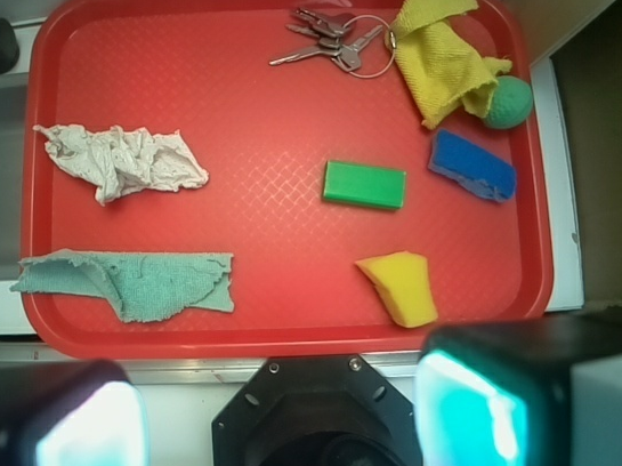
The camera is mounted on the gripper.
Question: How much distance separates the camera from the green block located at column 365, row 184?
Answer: 0.283 meters

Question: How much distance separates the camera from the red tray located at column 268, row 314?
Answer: 0.288 meters

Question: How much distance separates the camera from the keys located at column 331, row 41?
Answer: 0.302 meters

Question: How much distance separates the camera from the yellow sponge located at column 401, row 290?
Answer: 0.265 meters

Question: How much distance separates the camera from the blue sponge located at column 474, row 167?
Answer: 0.278 meters

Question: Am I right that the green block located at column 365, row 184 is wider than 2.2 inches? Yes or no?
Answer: no

